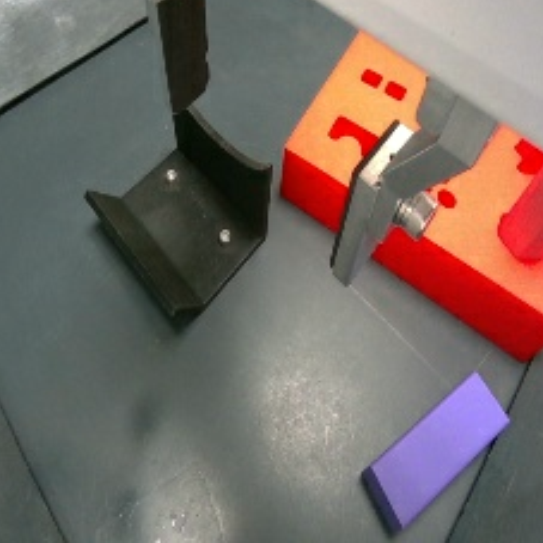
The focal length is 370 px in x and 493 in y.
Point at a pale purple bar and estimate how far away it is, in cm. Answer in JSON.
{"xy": [415, 470], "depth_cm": 24.2}
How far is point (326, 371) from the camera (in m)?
0.291
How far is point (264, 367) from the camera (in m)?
0.291
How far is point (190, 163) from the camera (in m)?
0.373
